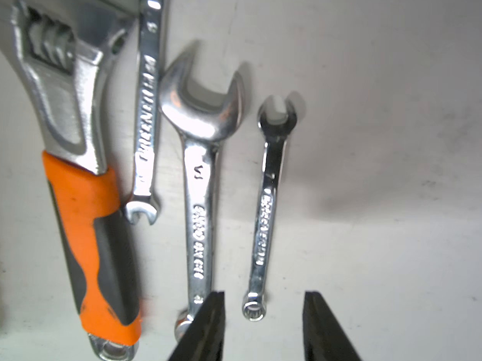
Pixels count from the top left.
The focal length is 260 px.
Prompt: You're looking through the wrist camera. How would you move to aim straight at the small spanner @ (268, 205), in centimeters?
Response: That's 0.5 cm to the right and 2.1 cm up.

